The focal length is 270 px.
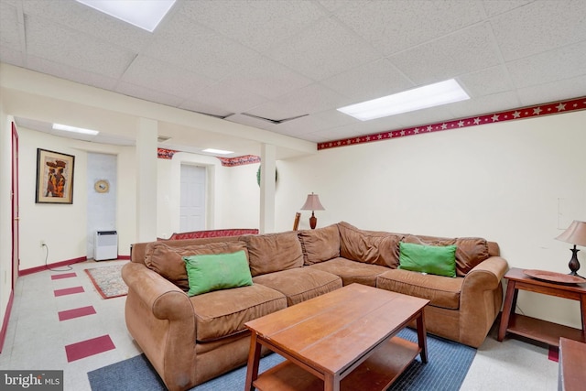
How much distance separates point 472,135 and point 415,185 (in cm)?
89

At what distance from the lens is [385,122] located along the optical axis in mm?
3521

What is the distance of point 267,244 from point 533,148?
301 centimetres

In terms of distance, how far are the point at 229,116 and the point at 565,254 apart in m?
3.94

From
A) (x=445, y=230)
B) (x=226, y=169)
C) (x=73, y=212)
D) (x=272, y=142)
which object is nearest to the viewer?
(x=445, y=230)

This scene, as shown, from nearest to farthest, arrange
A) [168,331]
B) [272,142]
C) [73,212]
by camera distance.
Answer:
1. [168,331]
2. [272,142]
3. [73,212]

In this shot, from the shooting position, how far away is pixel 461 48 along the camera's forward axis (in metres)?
1.85

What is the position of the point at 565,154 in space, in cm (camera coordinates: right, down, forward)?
(271, -41, 269)

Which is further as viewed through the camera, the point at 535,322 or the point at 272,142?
the point at 272,142

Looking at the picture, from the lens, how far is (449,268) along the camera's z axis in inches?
113

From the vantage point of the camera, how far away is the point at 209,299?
2.05 metres

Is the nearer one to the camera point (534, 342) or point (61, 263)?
point (534, 342)

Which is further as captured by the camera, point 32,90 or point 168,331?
point 32,90

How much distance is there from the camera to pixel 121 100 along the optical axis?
2.74 metres

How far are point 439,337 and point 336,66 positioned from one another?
2.57 metres

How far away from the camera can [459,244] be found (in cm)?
305

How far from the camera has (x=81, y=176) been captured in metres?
5.12

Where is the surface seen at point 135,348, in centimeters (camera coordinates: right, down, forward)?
(-129, 125, 221)

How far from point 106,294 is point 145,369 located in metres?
1.98

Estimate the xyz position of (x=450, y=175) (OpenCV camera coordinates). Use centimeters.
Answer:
(198, -25, 342)

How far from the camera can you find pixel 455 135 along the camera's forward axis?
3373 mm

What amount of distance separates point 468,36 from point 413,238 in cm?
227

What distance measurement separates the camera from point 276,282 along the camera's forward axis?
2574mm
